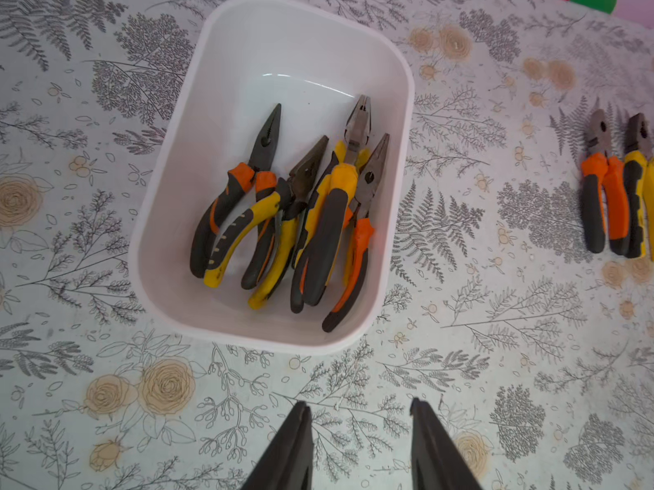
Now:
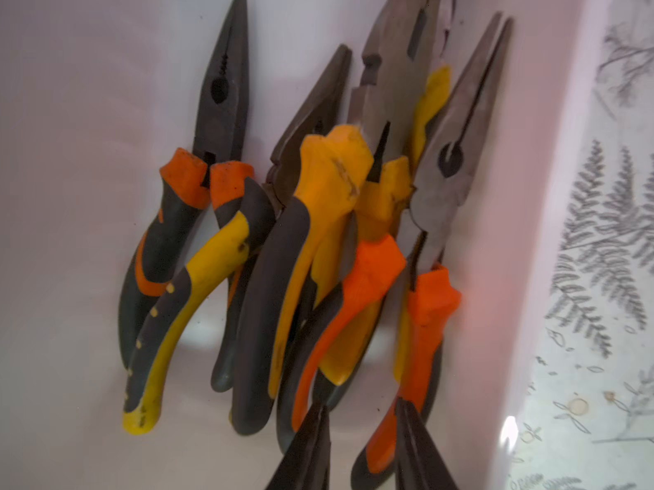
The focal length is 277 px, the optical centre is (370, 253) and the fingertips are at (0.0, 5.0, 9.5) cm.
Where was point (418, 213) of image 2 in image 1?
[357, 195]
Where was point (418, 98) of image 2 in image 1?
[357, 159]
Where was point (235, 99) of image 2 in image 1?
[272, 146]
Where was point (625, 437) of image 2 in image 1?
[454, 324]
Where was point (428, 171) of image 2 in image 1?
[361, 181]
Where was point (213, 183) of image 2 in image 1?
[258, 180]
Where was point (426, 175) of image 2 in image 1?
[361, 182]
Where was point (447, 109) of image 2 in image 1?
[368, 161]
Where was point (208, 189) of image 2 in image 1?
[252, 183]
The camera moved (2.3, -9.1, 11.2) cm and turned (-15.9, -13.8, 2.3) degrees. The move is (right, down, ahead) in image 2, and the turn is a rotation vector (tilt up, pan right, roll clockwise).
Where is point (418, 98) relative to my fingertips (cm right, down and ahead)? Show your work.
Match in image 1: (357, 159)
Lens distortion: small, but non-square pixels can throw off triangulation
Depth ~ 9.5 cm
Right of the camera ~ 1.7 cm
Down from the camera ~ -5.0 cm
From the fingertips = (right, down, depth) - fingertips = (1.7, -5.0, 9.5) - (0.0, 5.0, 9.5) = (1.7, -10.0, 0.0) cm
Would closing now pinch that exact spot? no
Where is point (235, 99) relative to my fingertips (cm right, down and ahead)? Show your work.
Match in image 1: (272, 146)
Lens distortion: small
With the camera's turn undone = (272, 146) rotated by (15.9, 13.8, -2.3) degrees = (327, 58)
Disparity in x = 327 - 235 = 92 px
Pixels from centre = 327 - 370 = -43 px
Depth = (focal length * move right - pixels from centre * move ahead) / disparity = (277 * 2.3 - (-43) * 11.2) / 92 = (637.1 - (-481.6)) / 92 = 1118.7 / 92 = 12.2 cm
Right of the camera ~ -5.9 cm
Down from the camera ~ -6.4 cm
From the fingertips = (right, down, depth) - fingertips = (-5.9, -6.4, 12.2) - (0.0, 5.0, 9.5) = (-5.9, -11.4, 2.7) cm
Would closing now pinch that exact spot? no
